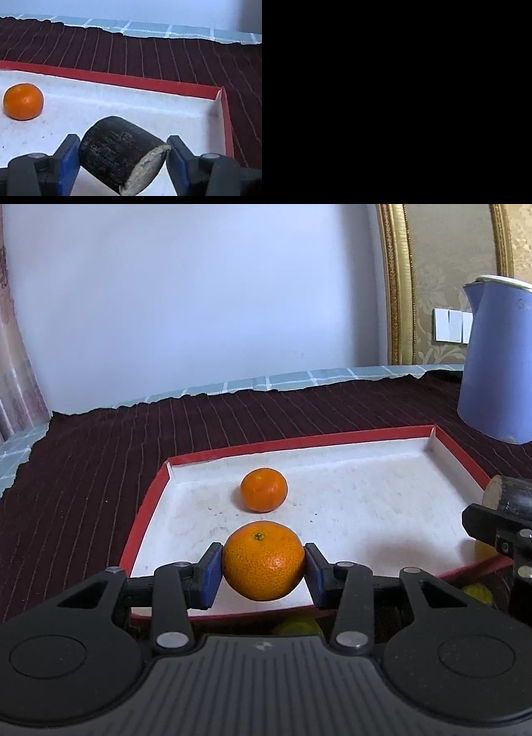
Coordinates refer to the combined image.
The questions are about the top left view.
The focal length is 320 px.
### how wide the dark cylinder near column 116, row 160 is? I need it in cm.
I'd put it at 3.4 cm.

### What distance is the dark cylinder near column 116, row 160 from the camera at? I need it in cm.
12.1 cm, roughly.

